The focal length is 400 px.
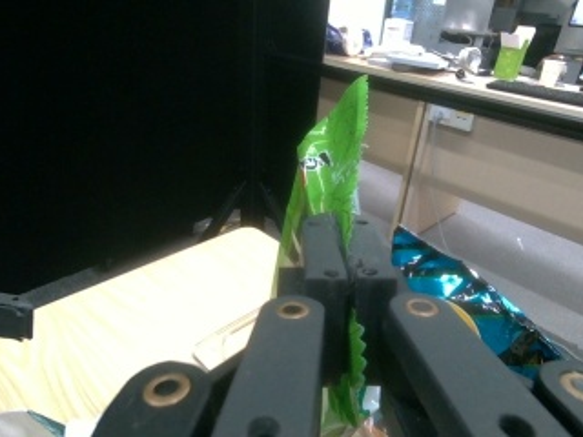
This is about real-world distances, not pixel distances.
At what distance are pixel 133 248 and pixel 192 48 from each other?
2.309 ft

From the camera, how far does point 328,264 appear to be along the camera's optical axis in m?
0.084

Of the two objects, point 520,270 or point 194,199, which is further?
point 520,270

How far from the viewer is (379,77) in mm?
1101

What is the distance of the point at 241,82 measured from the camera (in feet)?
4.570

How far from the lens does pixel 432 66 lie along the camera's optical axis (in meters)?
1.523

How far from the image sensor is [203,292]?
0.513 meters

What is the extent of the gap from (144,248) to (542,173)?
4.580ft

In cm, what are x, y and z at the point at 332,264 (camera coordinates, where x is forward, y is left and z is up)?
(8.4, -0.9, -1.0)

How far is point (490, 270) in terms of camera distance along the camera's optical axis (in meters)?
1.687

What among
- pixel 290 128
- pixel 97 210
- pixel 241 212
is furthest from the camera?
pixel 241 212

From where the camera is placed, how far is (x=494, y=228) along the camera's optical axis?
78.94 inches

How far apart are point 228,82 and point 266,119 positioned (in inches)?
7.38

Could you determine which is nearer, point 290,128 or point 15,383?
point 15,383

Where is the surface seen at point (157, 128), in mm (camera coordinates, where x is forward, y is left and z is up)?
(1275, 429, 290)

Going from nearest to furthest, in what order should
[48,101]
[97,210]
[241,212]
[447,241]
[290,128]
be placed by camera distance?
1. [48,101]
2. [97,210]
3. [290,128]
4. [241,212]
5. [447,241]

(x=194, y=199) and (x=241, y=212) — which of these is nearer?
(x=194, y=199)

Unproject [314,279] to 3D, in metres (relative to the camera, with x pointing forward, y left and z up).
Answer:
(0.079, -0.005, -0.012)

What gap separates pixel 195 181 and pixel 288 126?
392 mm

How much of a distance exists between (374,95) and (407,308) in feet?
5.533

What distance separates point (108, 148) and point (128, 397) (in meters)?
1.279

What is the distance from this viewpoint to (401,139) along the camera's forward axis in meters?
1.620

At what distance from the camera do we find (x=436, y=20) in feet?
11.341
